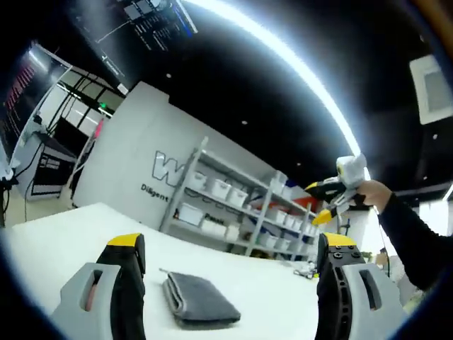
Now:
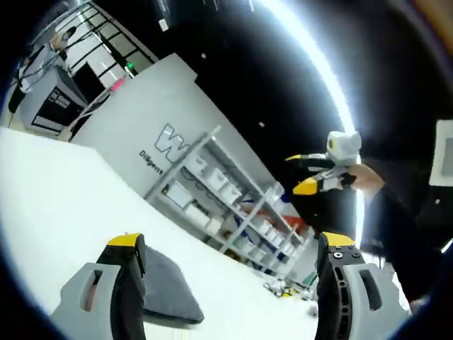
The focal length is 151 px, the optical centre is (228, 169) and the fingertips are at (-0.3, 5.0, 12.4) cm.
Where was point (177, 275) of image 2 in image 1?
[210, 288]
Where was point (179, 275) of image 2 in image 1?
[212, 288]
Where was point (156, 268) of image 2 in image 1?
[192, 288]
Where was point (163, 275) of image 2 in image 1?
[199, 291]
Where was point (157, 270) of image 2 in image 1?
[193, 289]
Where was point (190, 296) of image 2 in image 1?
[225, 301]
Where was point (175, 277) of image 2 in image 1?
[209, 290]
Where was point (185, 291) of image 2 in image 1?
[220, 298]
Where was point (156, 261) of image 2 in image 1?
[190, 282]
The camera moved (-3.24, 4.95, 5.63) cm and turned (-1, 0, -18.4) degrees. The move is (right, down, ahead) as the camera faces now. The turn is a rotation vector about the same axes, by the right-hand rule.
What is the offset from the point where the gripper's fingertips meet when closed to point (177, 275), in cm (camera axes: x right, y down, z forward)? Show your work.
In image 1: (210, 288)
Lens distortion: too large to triangulate
Depth ≈ 26.1 cm
Right of the camera ≈ -11.5 cm
Down from the camera ≈ 23.6 cm
From the fingertips = (right, down, depth) - fingertips = (-11.5, 23.6, 26.1) - (-0.3, 5.0, 12.4) = (-11.2, 18.6, 13.7) cm
Is that point where the fingertips would close? no
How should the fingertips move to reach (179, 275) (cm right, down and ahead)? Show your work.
In image 1: (212, 288)
Lens distortion: too large to triangulate
Depth ≈ 26.5 cm
Right of the camera ≈ -11.2 cm
Down from the camera ≈ 24.1 cm
From the fingertips = (right, down, depth) - fingertips = (-11.2, 24.1, 26.5) - (-0.3, 5.0, 12.4) = (-10.9, 19.1, 14.1) cm
Is that point where the fingertips would close? no
